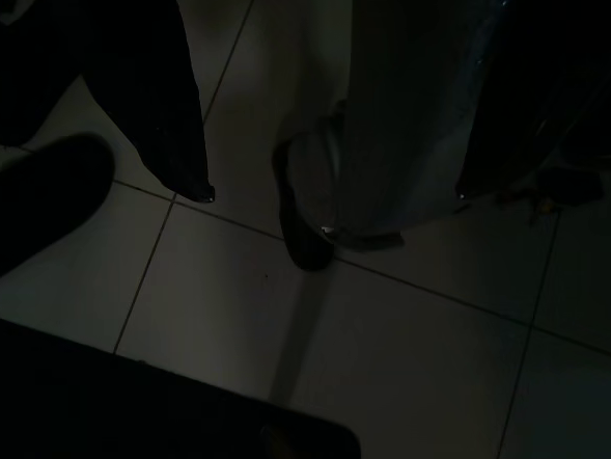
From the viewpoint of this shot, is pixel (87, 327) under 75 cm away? Yes.
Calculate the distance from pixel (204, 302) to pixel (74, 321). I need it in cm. Around 18.2 cm, point to point.
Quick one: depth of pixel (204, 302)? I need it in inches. I'd say 22.8 in.
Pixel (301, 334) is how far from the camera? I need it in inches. Looks like 23.1 in.
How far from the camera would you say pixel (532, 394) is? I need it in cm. Close to 60.8 cm.
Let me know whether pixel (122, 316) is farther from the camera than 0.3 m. Yes.
